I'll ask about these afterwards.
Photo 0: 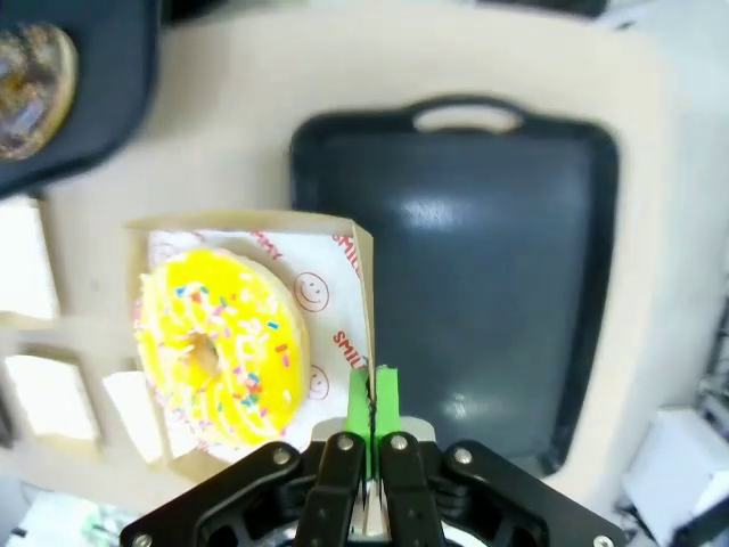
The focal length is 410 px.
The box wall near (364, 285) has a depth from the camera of 14.8 centimeters.
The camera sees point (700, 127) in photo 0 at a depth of 105.0 centimeters.
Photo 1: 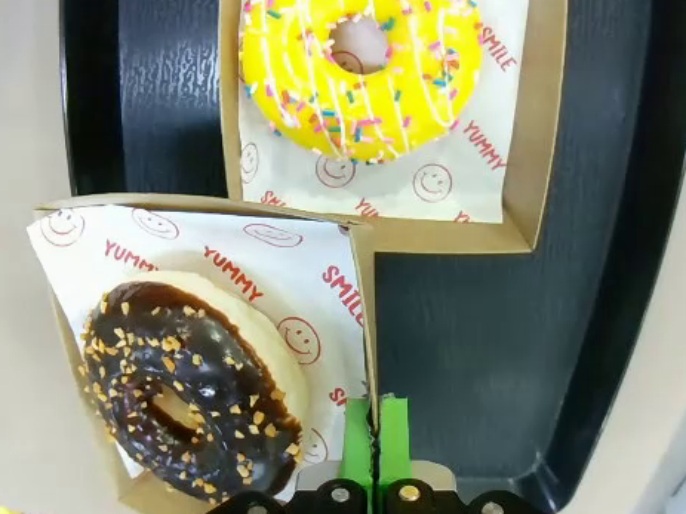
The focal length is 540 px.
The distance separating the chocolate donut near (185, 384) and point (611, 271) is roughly 22.0 centimeters.
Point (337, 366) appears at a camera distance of 15.1 centimeters.
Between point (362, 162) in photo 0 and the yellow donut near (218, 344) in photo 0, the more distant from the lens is point (362, 162) in photo 0.
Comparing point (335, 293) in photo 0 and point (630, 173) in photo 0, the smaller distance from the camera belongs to point (335, 293) in photo 0.
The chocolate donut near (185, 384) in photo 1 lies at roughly 14.7 centimeters from the camera.
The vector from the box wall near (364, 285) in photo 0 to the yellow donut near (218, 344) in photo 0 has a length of 6.5 centimeters.
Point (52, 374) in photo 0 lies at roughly 40.6 centimeters from the camera.
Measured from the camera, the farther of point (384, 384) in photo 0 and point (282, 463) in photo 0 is point (384, 384) in photo 0.
